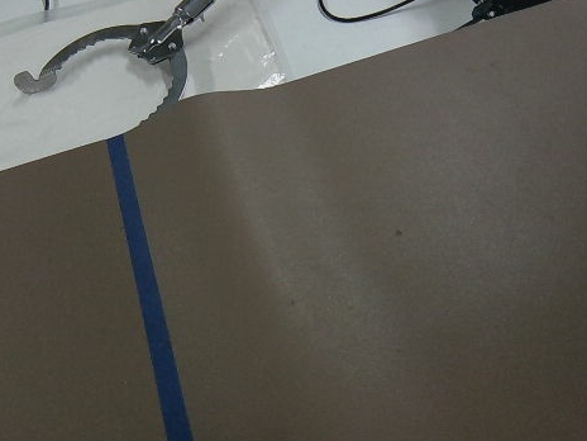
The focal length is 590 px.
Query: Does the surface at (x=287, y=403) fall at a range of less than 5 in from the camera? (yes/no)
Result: No
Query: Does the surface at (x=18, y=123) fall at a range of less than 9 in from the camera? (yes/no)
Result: No
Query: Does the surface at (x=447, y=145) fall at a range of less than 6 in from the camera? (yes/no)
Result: No
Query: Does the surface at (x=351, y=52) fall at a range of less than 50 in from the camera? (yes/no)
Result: Yes
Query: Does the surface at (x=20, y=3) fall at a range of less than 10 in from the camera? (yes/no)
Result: No
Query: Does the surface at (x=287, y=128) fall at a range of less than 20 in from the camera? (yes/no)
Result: Yes
